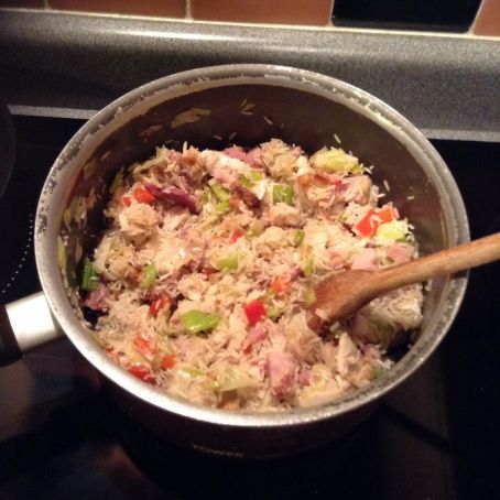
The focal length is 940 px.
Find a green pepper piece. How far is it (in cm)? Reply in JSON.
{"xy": [198, 321], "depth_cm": 46.0}
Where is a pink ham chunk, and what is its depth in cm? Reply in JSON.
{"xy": [281, 372], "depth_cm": 43.8}
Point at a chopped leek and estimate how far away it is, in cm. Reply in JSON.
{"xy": [336, 161], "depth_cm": 50.9}
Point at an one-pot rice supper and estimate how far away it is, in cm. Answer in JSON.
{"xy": [246, 275], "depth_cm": 48.0}
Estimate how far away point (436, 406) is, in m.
0.469
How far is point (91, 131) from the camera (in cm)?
45.9
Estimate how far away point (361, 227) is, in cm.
50.1
